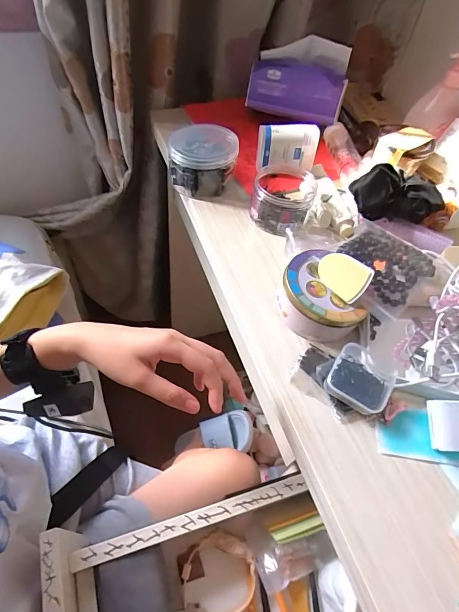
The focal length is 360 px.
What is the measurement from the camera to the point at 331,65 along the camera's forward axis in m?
0.592

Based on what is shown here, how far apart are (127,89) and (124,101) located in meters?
0.021

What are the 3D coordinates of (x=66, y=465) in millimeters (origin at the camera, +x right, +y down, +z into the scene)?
(-212, 207, 445)

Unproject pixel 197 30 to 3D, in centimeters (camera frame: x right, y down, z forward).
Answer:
(-7.7, -63.7, 85.1)

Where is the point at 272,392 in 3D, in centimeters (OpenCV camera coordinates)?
(4.3, 8.8, 36.6)

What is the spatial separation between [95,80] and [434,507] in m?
0.744

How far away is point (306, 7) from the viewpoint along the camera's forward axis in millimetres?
625

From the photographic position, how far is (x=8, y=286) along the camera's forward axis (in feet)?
2.021

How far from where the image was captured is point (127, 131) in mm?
651

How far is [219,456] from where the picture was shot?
1.621 feet

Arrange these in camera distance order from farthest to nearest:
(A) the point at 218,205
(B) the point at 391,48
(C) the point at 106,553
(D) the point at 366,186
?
(B) the point at 391,48
(A) the point at 218,205
(D) the point at 366,186
(C) the point at 106,553

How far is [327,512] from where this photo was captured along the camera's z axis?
306 mm

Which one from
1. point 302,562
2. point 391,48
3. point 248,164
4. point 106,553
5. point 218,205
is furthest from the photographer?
point 391,48

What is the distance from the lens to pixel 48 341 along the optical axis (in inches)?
12.14

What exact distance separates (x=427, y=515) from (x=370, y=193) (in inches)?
13.76

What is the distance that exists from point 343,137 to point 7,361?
56.8cm

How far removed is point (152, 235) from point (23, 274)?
329 mm

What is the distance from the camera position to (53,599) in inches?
10.39

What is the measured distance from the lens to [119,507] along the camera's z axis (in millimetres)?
431

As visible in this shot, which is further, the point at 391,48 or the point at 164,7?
the point at 391,48

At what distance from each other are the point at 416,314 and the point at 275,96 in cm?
42.0

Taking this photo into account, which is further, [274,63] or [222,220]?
[274,63]

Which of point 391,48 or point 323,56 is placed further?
point 391,48
